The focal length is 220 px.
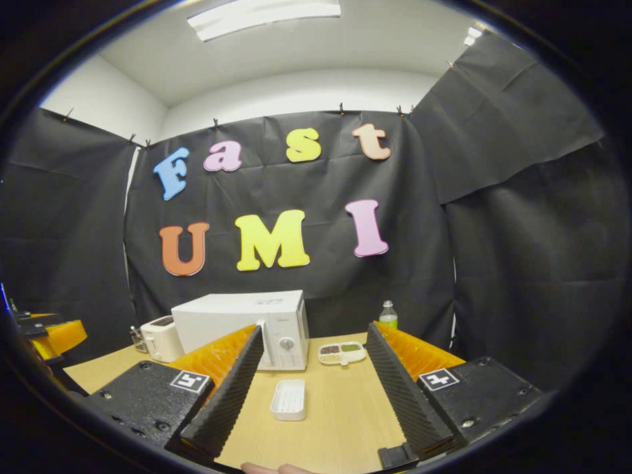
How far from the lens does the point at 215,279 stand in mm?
975

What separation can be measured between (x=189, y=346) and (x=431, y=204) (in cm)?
127.0

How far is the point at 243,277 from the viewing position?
3.240 ft

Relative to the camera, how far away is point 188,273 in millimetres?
962

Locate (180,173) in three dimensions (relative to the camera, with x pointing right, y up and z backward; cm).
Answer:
(-77.9, 42.8, -101.7)

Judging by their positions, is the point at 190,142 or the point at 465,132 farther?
the point at 190,142

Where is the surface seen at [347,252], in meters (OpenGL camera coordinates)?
(0.149, -0.082, -1.006)

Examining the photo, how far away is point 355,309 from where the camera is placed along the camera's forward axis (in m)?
0.976

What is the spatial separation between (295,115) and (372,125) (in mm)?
477

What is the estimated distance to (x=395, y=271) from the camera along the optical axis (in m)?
0.992

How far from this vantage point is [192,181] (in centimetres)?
102.9

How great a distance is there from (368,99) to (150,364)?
2006mm

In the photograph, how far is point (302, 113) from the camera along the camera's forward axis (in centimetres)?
113.9

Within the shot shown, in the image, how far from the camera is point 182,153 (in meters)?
1.027

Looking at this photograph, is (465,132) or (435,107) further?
(435,107)

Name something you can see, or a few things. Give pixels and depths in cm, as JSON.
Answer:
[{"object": "white dish", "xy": [289, 399], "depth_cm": 36.9}]

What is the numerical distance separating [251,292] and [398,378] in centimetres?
99.3

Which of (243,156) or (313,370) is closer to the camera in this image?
(313,370)
